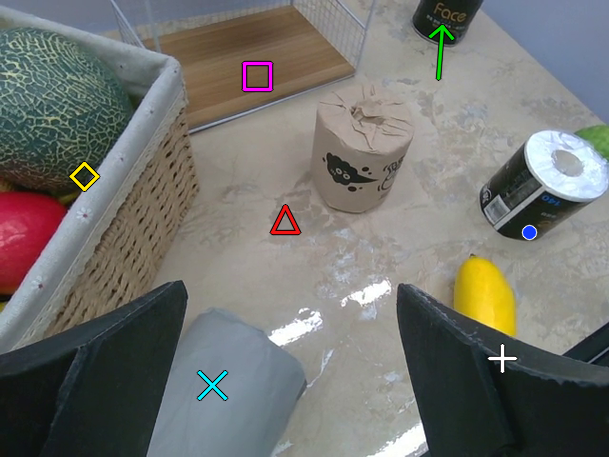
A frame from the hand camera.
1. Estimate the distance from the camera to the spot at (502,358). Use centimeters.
That's 7.5cm.
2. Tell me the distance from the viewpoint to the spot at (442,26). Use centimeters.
It's 64.5cm away.
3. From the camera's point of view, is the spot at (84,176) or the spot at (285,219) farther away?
The spot at (285,219) is deeper.
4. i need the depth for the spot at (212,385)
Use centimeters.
Somewhere near 26.2cm.
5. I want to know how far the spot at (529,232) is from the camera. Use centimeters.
Estimated at 46.6cm.
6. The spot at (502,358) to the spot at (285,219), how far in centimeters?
Roughly 38.5cm in a straight line.
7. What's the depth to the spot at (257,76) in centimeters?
That's 54.6cm.
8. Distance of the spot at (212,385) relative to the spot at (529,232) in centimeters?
About 41.7cm, straight-line.
